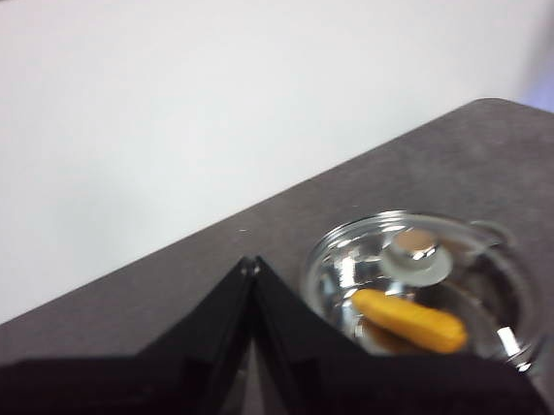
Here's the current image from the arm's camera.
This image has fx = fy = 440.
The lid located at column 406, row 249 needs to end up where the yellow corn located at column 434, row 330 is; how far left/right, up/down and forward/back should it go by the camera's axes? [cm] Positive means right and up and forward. [+4.3, -9.3, +3.6]
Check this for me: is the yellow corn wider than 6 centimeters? no
